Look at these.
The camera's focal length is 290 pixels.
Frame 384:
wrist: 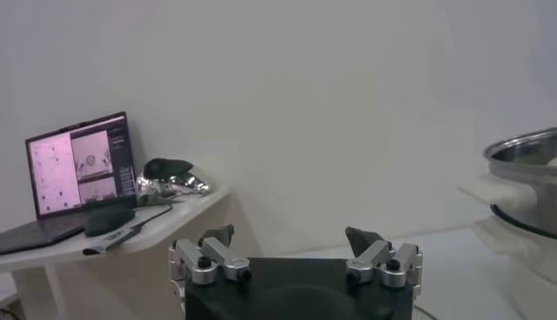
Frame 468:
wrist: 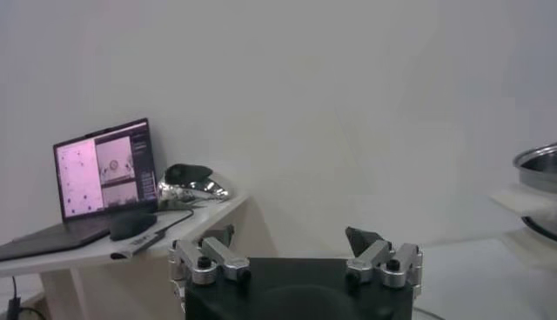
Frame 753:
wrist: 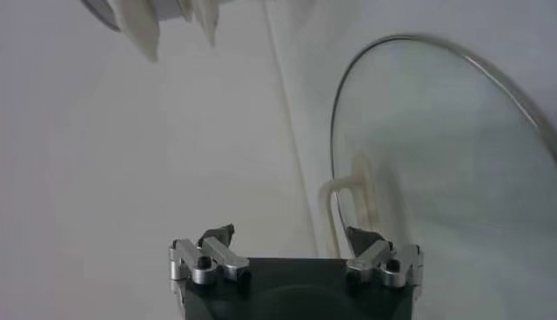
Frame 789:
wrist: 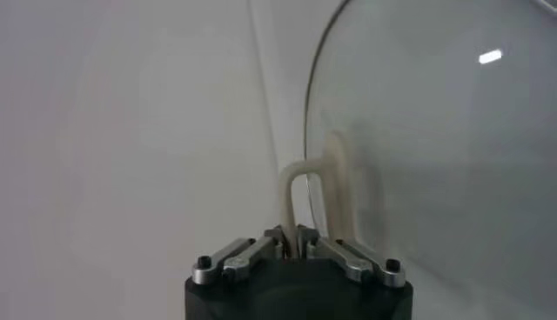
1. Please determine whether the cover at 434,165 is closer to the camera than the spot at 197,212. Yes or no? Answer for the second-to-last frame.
yes
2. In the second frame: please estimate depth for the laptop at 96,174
88.3 centimetres
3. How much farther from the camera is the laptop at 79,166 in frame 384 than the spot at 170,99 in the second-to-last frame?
28.9 centimetres
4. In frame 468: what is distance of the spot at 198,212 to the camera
62.9 centimetres
